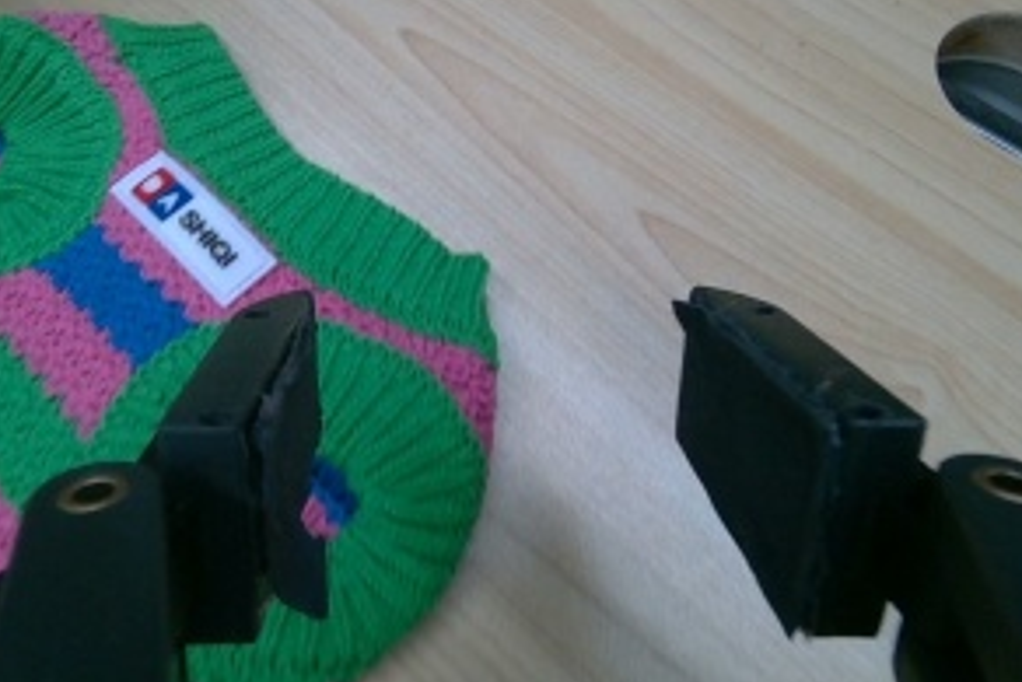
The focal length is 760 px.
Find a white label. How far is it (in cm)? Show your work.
Pixel: (187, 218)
Endpoints: (170, 249), (219, 199)
Span in pixels = sqrt((219 - 170)^2 + (249 - 199)^2) = 70 px
Physical span ≈ 1.4 cm
Distance from the camera = focal length * physical span / span in pixels = 760 * 1.4 / 70 = 15.2 cm
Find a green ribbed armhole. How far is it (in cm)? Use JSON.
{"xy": [348, 239], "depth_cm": 15.7}
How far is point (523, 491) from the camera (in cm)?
14.2
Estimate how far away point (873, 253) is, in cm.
16.6
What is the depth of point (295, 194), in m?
0.164
